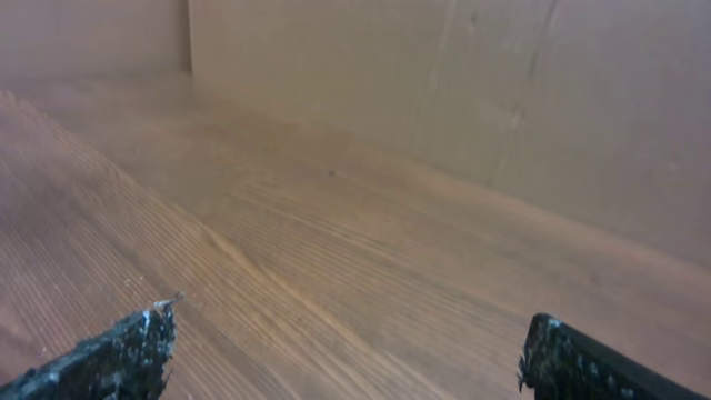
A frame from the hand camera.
Input: Is the gap between the camera and pixel (347, 115) smaller than 900mm? Return JSON.
Output: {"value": true}
Input: Is the gap between the camera and pixel (514, 301) smaller than 820mm? Return JSON.
Output: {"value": true}
Input: Is the gap between the camera and pixel (433, 58) smaller than 1000mm? Return JSON.
Output: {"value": true}
Input: Is the gap between the camera and pixel (330, 332) smaller than 100mm? Return JSON.
Output: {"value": false}
Input: Is the gap between the camera and pixel (397, 107) smaller than 1000mm? Return JSON.
Output: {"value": true}
Input: Is the gap between the camera and pixel (91, 243) smaller than 150mm? Return JSON.
Output: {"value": false}
Input: What's the camera's distance to pixel (354, 227) in mm? Return JSON.
Output: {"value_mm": 427}
